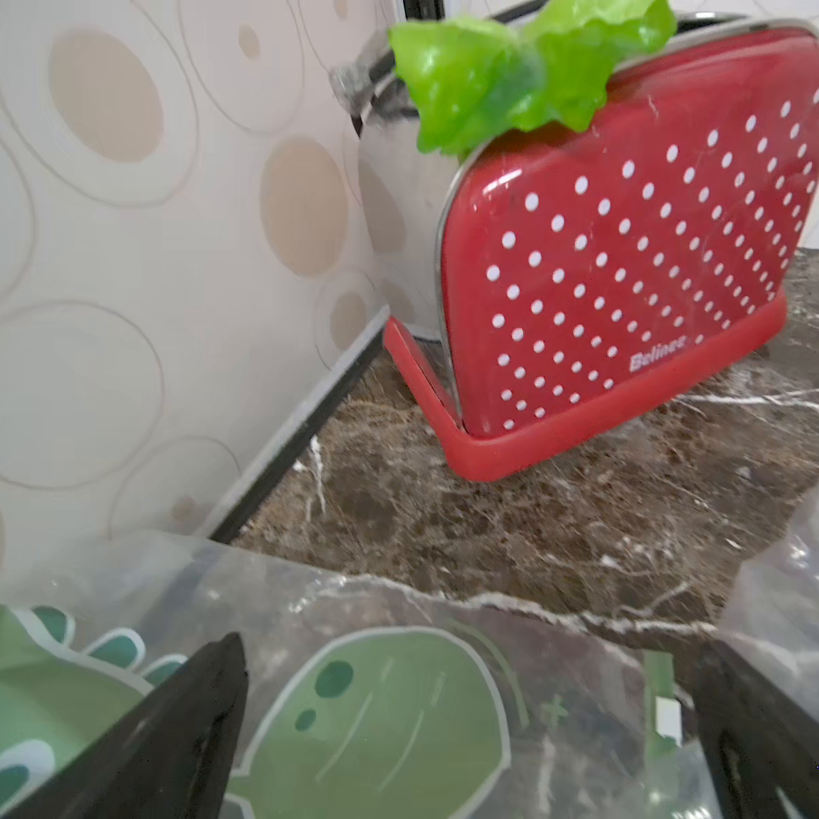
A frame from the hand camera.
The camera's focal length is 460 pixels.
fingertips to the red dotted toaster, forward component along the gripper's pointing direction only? 166 mm.
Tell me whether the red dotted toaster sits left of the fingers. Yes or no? No.
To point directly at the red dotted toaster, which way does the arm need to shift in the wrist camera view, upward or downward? Up.
